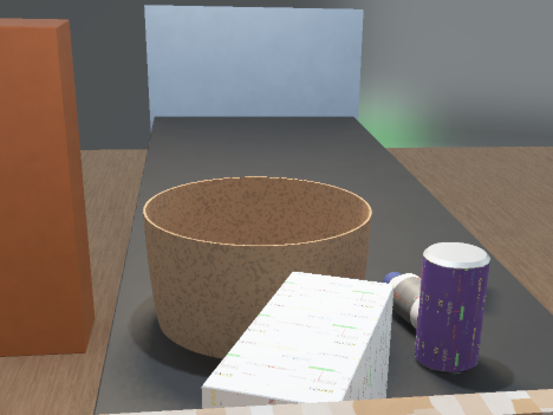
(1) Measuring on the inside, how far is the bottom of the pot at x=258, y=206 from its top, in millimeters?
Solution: Around 127 millimeters
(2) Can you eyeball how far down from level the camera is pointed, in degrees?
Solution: Around 17 deg
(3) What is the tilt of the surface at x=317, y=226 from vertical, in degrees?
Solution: Around 4 deg
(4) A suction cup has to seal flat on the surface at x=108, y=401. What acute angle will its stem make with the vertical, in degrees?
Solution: Around 0 deg
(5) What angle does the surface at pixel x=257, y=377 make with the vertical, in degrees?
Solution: Around 90 deg
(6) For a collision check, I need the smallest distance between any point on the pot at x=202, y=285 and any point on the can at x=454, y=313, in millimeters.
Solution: Around 71 millimeters
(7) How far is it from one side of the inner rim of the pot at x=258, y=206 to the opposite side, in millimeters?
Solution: Around 247 millimeters
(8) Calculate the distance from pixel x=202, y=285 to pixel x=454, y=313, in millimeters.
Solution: Around 251 millimeters
